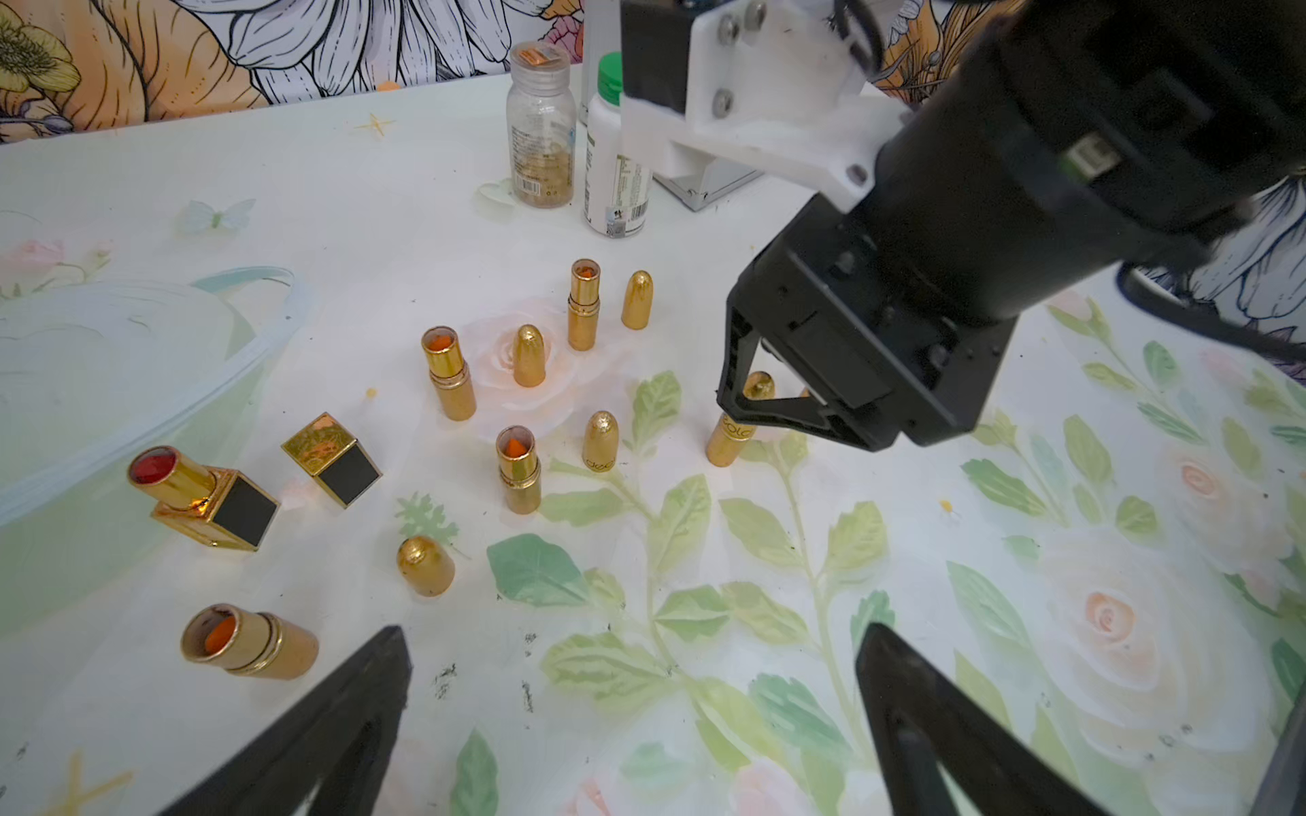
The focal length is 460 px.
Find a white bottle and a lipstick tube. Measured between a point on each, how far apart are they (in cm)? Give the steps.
White bottle: pixel (619, 182), depth ≈ 33.1 cm
Lipstick tube: pixel (215, 505), depth ≈ 19.1 cm
Offset across the image ≈ 24.7 cm
Depth offset = 33.1 − 19.1 = 14.0 cm
Distance = √(offset across the image² + depth offset²) = √(24.7² + 14.0²) = 28.4 cm
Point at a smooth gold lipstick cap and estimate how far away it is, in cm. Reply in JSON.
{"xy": [600, 432], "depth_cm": 23.8}
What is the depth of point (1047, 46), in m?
0.084
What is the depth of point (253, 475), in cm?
23.6
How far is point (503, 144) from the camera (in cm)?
41.8
